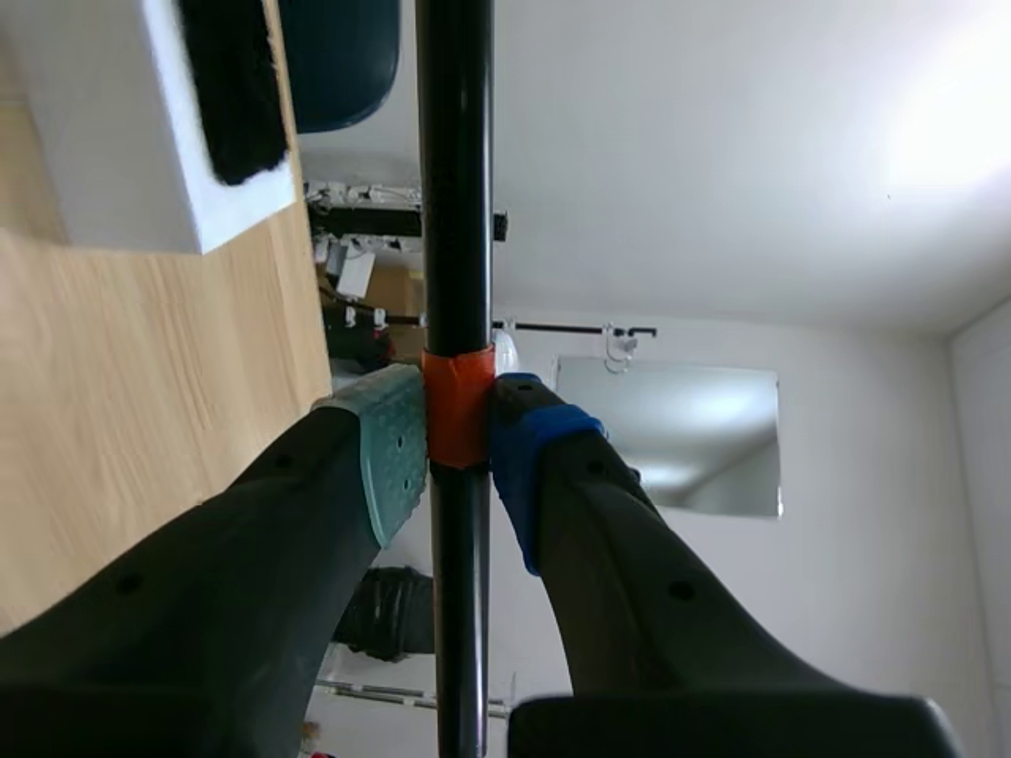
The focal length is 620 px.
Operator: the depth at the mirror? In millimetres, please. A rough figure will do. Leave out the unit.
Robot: 2661
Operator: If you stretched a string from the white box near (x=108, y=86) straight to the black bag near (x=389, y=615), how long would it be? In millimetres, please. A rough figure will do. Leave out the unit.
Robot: 2128
